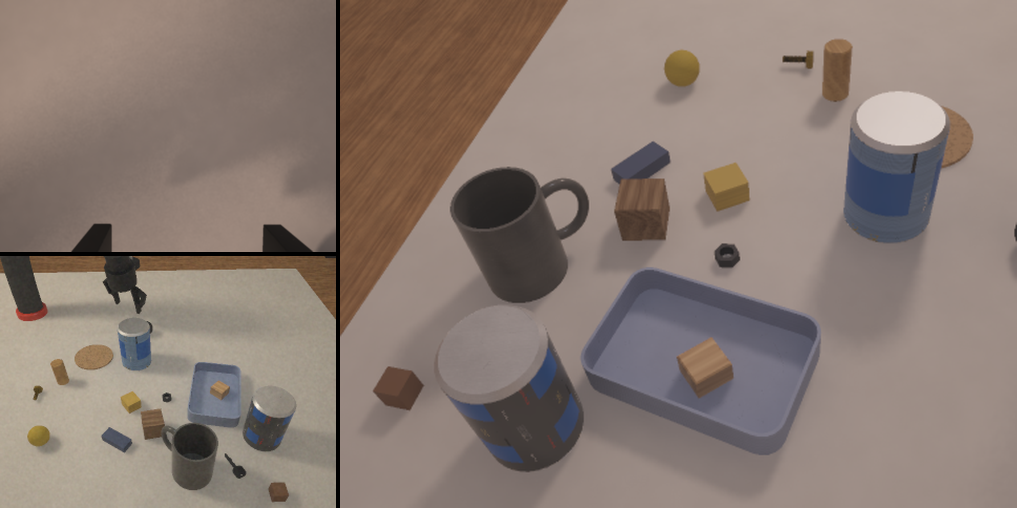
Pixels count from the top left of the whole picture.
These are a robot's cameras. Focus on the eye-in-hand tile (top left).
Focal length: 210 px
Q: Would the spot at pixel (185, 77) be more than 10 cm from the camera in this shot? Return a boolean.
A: True
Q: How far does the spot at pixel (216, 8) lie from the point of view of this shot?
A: 16.2 cm
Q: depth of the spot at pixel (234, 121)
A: 14.5 cm
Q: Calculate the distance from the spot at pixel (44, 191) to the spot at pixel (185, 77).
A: 12.9 cm
